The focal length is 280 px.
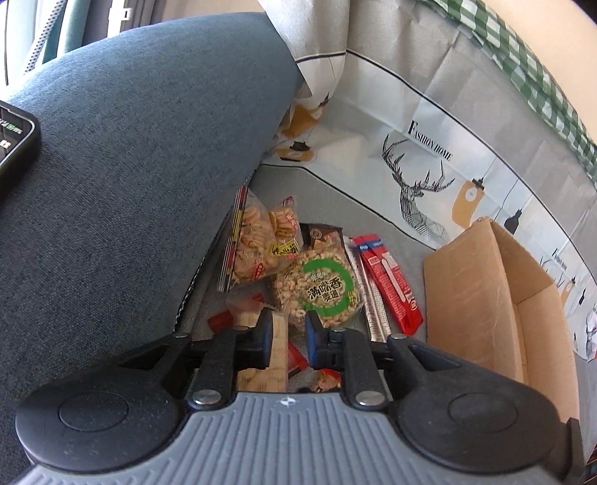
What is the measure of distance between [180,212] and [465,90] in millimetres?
553

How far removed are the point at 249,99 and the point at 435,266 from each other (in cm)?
33.2

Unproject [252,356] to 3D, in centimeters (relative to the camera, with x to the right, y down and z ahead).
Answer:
(-1.4, 3.9, 9.7)

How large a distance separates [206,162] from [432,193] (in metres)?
0.509

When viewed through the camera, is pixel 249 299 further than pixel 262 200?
No

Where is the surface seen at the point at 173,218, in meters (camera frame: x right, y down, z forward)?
(-0.055, -0.015, 0.122)

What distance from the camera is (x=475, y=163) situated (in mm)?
475

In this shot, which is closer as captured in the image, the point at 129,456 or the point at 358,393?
the point at 129,456

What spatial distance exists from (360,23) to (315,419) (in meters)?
0.518

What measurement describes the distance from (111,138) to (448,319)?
14.67 inches

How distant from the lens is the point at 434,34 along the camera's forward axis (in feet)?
1.089

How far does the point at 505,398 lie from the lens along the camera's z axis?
4.8 cm

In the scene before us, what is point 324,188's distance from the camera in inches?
15.09

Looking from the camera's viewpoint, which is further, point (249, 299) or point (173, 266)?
point (249, 299)

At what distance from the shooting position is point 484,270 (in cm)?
27.3

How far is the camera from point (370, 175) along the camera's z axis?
18.15 inches

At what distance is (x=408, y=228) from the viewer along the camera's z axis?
1.408 feet

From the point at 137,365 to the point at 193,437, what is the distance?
41mm

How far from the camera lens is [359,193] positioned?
41.4 cm

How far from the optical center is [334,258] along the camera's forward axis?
271mm

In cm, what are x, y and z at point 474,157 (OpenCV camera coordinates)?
(39.0, -19.7, 46.7)

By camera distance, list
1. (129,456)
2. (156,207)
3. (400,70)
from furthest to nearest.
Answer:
1. (400,70)
2. (156,207)
3. (129,456)

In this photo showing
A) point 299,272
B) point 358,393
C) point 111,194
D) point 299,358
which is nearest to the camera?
point 358,393
